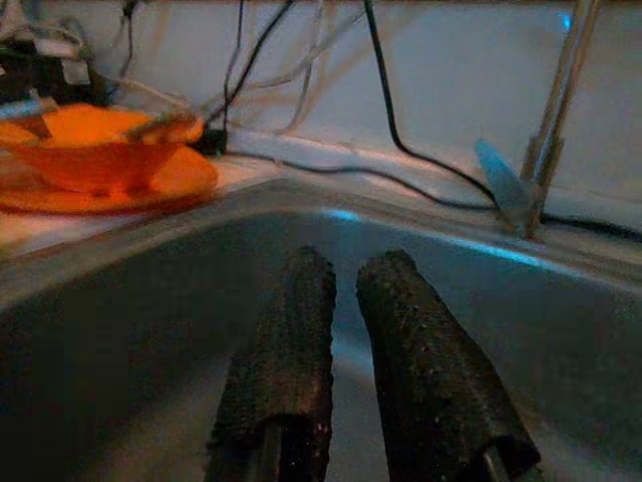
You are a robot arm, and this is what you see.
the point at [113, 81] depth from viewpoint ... 0.66m
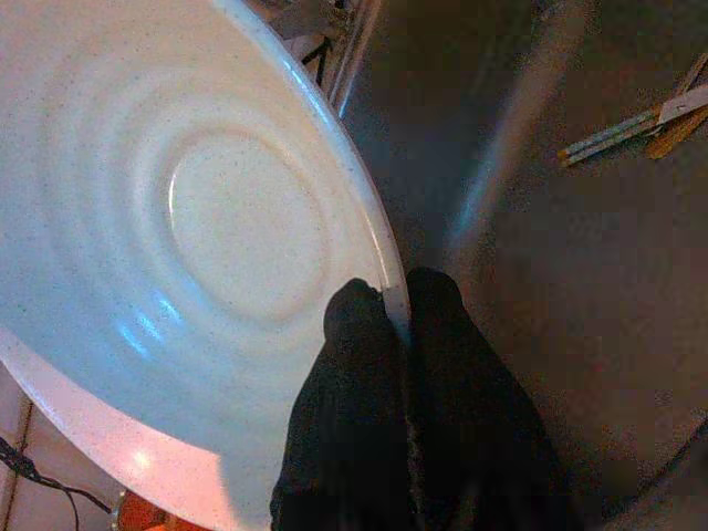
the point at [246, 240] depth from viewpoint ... 0.15m
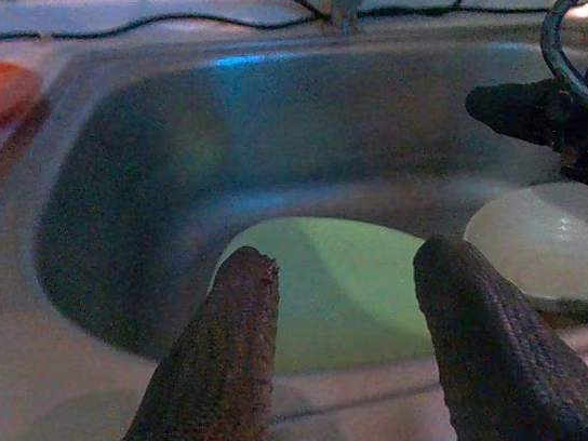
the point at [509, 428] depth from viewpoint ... 0.06m
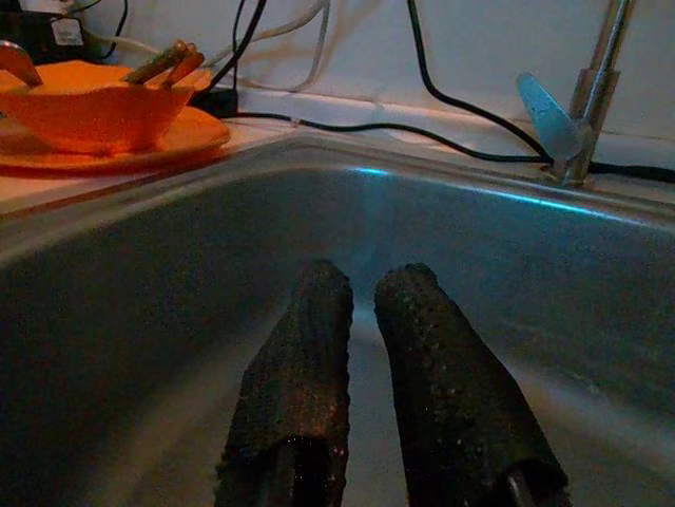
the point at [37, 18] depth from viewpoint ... 0.58m
